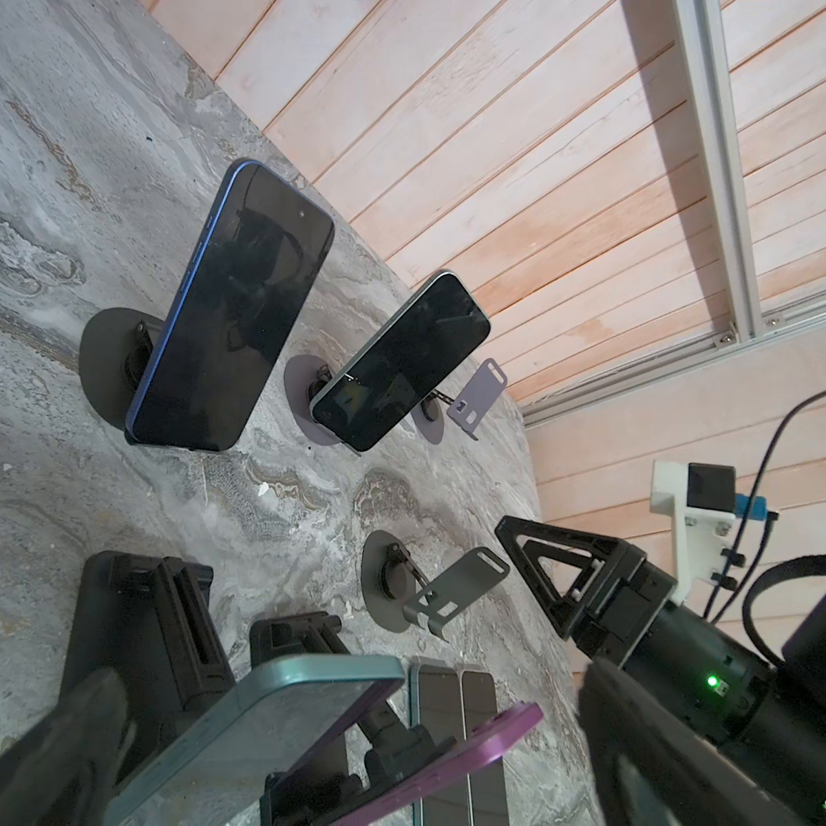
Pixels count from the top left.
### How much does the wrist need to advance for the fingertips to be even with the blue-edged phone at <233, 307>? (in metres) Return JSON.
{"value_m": 0.174}

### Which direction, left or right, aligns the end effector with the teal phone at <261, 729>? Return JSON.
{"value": "left"}

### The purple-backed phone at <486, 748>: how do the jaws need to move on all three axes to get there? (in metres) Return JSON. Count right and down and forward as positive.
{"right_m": 0.056, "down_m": 0.114, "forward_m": 0.053}

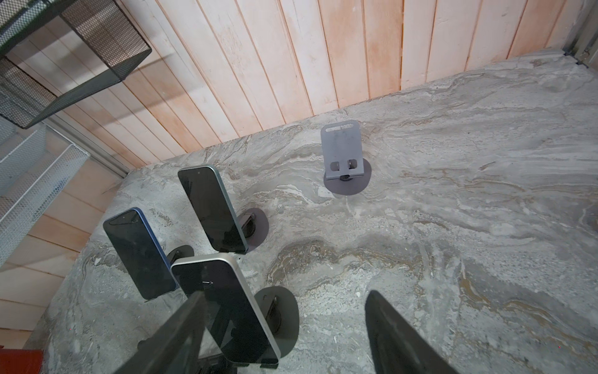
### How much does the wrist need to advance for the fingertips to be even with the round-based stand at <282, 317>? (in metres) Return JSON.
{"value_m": 0.123}

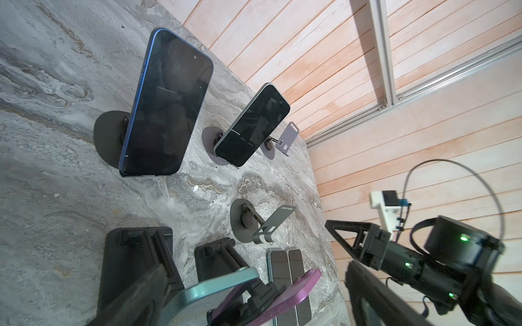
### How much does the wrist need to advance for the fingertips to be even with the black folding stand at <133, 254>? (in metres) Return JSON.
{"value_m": 0.074}

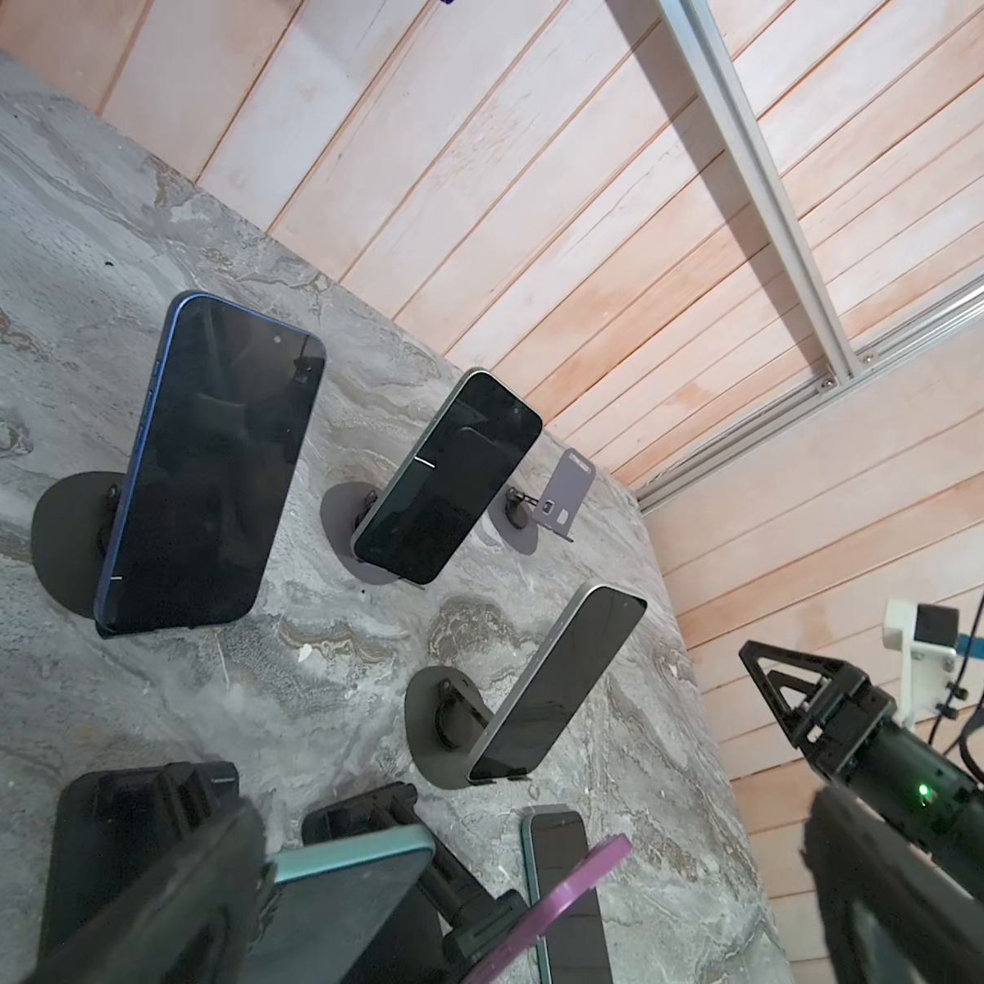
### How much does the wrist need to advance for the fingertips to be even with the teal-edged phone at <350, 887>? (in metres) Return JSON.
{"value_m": 0.035}

